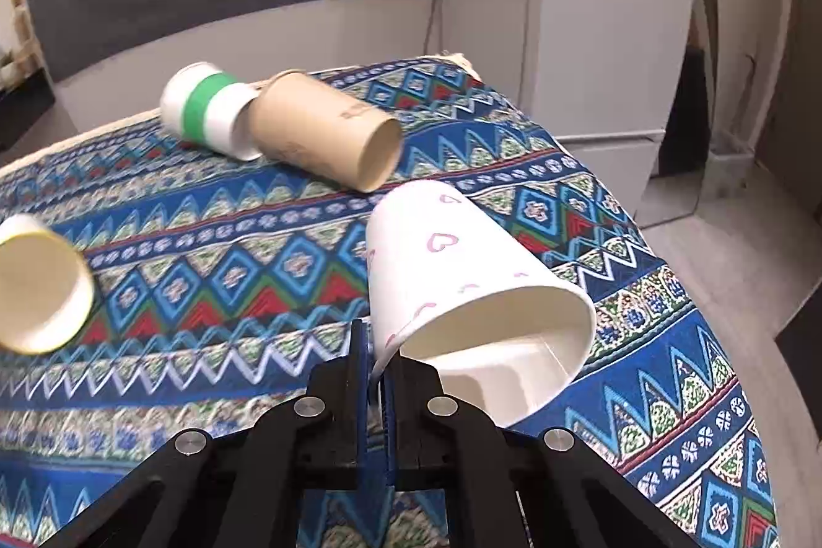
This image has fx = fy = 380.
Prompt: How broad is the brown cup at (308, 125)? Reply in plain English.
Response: For the brown cup at (308, 125), the width is 2.1 in.

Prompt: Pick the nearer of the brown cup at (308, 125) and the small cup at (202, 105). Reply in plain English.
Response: Of the brown cup at (308, 125) and the small cup at (202, 105), the camera is closer to the brown cup.

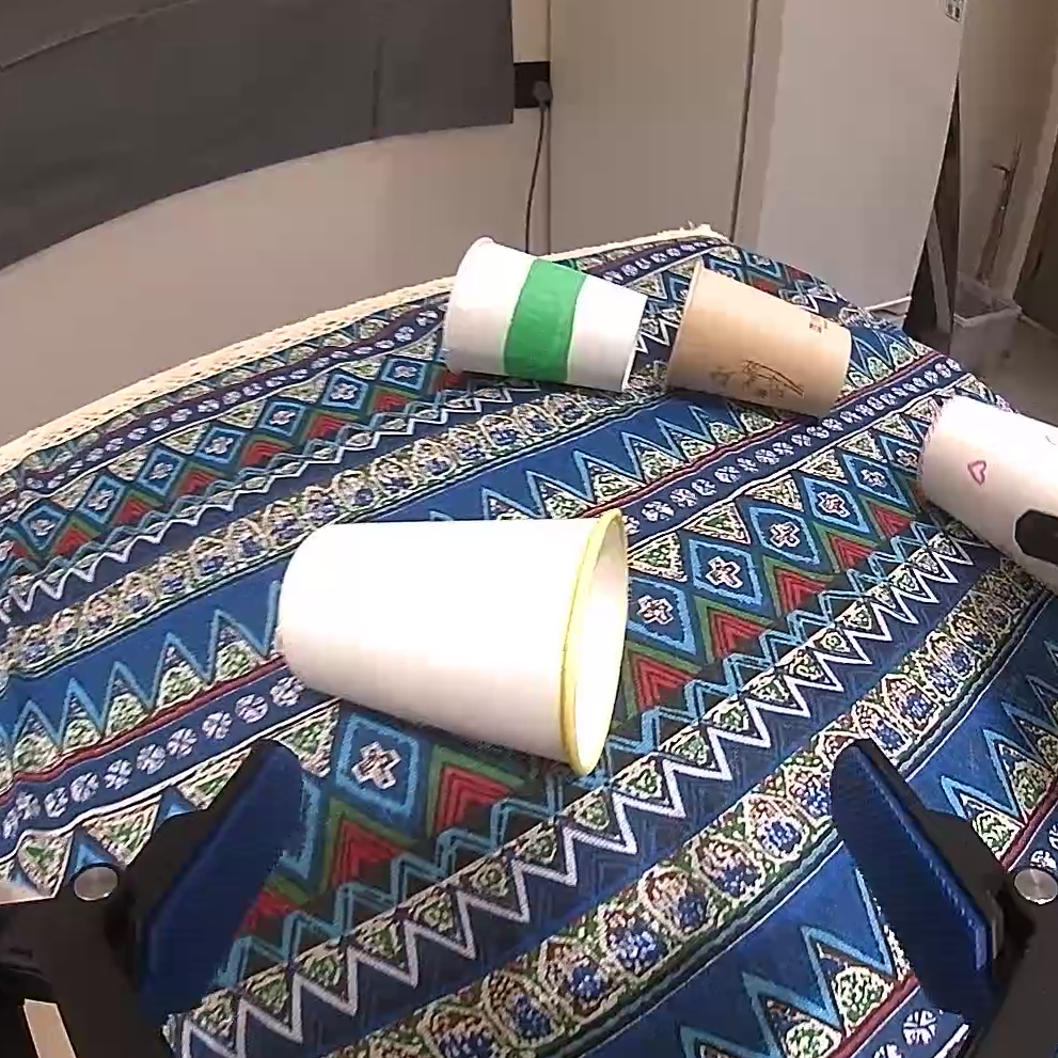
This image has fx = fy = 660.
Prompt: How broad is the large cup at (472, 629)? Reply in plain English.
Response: For the large cup at (472, 629), the width is 2.2 in.

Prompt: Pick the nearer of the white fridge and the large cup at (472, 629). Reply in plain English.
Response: Of the white fridge and the large cup at (472, 629), the camera is closer to the large cup.

